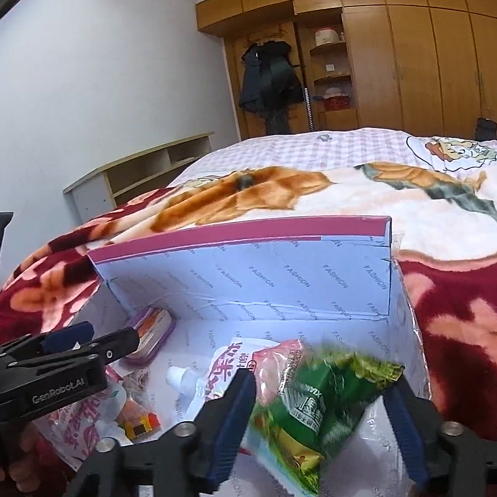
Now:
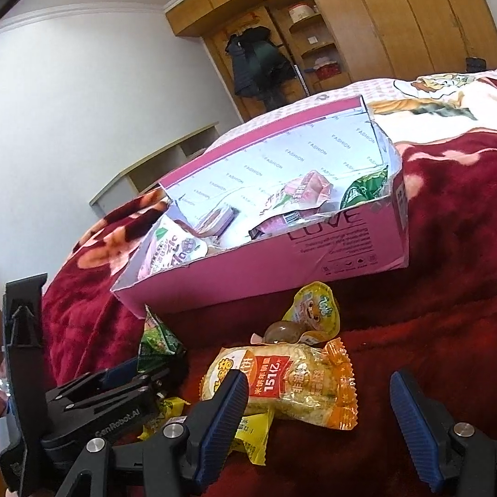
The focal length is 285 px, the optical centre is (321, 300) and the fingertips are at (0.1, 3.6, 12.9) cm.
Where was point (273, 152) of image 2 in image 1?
[231, 265]
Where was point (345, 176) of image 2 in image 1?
[329, 318]
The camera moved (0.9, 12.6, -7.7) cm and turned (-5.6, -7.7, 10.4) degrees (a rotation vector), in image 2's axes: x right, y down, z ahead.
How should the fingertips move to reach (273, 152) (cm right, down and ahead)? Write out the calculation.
In image 1: (231, 265)
Lens distortion: too large to triangulate
Depth by eye: about 27.7 cm
Right of the camera: about -5.2 cm
Down from the camera: about -16.1 cm
From the fingertips = (right, down, depth) - fingertips = (-5.2, -16.1, 27.7) - (0.1, 3.6, 12.9) = (-5.3, -19.7, 14.8) cm
Between the fingers? no
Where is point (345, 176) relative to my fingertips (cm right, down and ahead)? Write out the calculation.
In image 1: (329, 318)
Lens distortion: too large to triangulate
Depth by eye: about 29.4 cm
Right of the camera: about 2.7 cm
Down from the camera: about -13.7 cm
From the fingertips = (right, down, depth) - fingertips = (2.7, -13.7, 29.4) - (0.1, 3.6, 12.9) = (2.6, -17.3, 16.5) cm
Between the fingers? no
